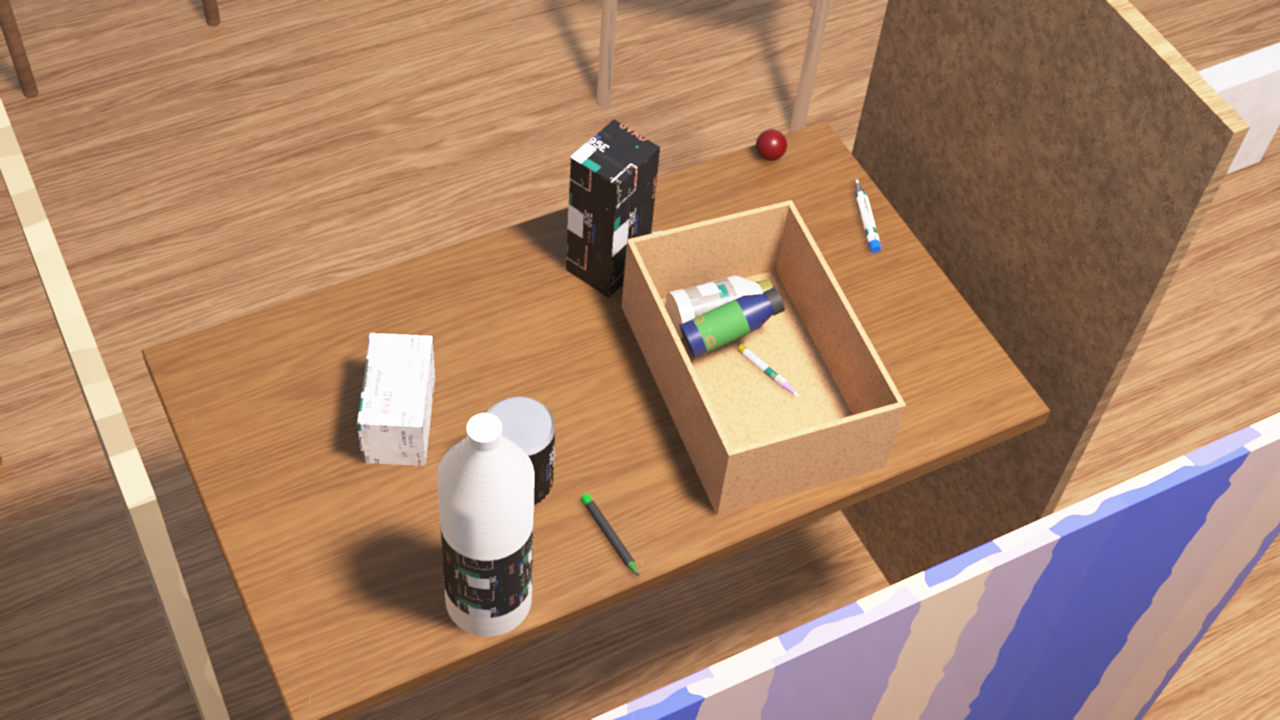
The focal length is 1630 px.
Query: Could you tell me how long the box @ (396, 399) is in the real world?
1) 14 centimeters
2) 22 centimeters
Result: 1
Query: Width across the box @ (396, 399), please.
1) 14 centimeters
2) 26 centimeters
3) 7 centimeters
4) 4 centimeters
Result: 3
Query: Work out how far the marker @ (867, 219) is from the camera's viewpoint.
1) 200 centimeters
2) 74 centimeters
3) 45 centimeters
4) 121 centimeters
Result: 1
